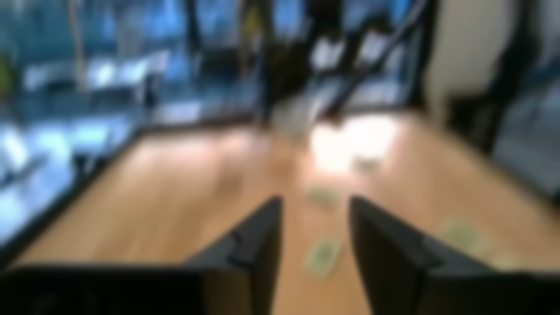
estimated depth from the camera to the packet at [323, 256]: 33.4 cm.
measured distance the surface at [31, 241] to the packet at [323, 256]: 39.6 cm.
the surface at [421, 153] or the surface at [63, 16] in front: The surface at [421, 153].
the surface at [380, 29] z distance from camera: 41.0 cm.
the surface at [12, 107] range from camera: 245.1 cm.
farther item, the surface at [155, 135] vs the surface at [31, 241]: The surface at [155, 135].
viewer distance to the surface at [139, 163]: 58.3 cm.
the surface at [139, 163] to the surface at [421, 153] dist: 56.2 cm.
